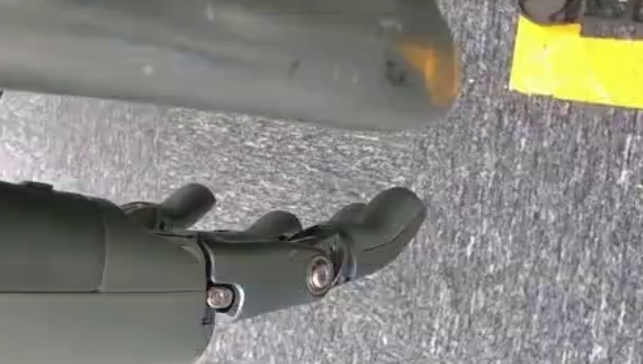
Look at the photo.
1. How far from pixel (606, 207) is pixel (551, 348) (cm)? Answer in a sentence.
A straight line from pixel (551, 348) to pixel (606, 207) would be 17.1cm long.
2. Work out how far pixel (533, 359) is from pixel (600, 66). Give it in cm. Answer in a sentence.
From pixel (533, 359) to pixel (600, 66) it is 33.3cm.
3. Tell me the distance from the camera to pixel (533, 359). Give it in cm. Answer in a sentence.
From the viewpoint of this photo, pixel (533, 359) is 67.9cm away.
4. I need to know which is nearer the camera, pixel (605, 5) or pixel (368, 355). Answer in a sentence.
Pixel (605, 5) and pixel (368, 355) differ in depth, and the closer of them is pixel (605, 5).
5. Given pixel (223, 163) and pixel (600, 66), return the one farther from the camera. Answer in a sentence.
Checking pixel (223, 163) against pixel (600, 66), the farther from the camera turns out to be pixel (223, 163).
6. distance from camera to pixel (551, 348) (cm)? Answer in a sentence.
The distance from the camera to pixel (551, 348) comes out to 66.5cm.
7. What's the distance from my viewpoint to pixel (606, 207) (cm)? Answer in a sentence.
In this image, the depth of pixel (606, 207) is roughly 61.6cm.
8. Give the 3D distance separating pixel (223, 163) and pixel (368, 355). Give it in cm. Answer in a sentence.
The 3D distance between pixel (223, 163) and pixel (368, 355) comes to 39.6cm.
